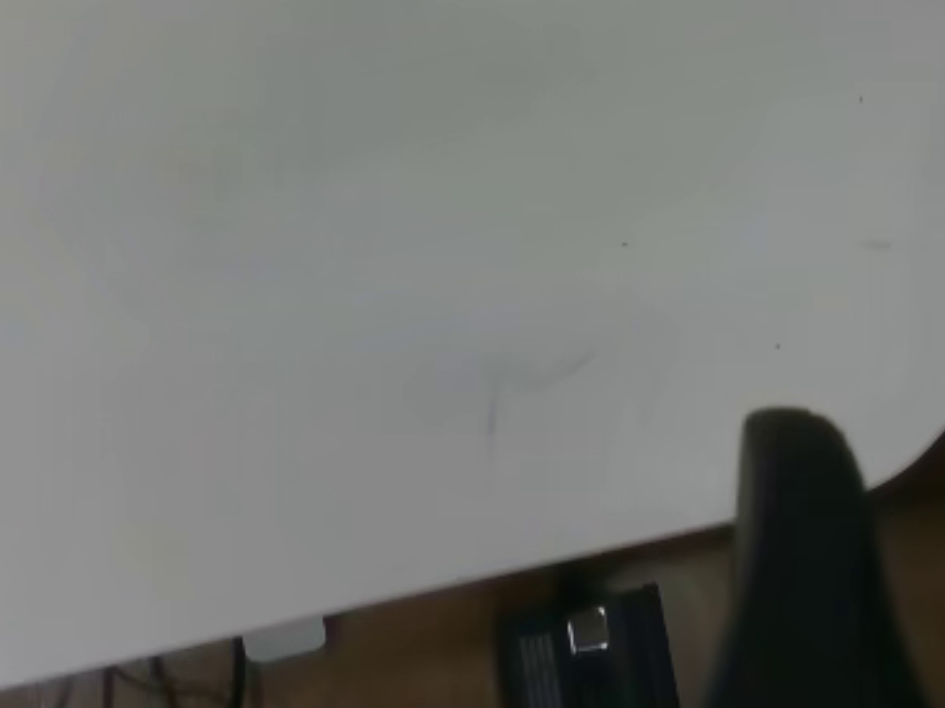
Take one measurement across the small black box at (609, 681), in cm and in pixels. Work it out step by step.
Real size ≈ 11.8 cm
Edges: (505, 700), (672, 671)
Size in the image = √((672 - 505)² + (700 - 671)²) = 169 px
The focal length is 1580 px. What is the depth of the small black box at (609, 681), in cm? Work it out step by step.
Depth = focal length · real size / size in the image = 1580 · 11.8 / 169 = 110.3 cm
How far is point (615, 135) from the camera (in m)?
0.43
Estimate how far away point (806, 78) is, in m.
0.43
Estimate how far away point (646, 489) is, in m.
0.40
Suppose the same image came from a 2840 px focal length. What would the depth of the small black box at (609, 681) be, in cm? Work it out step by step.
Depth = focal length · real size / size in the image = 2840 · 11.8 / 169 = 198.3 cm
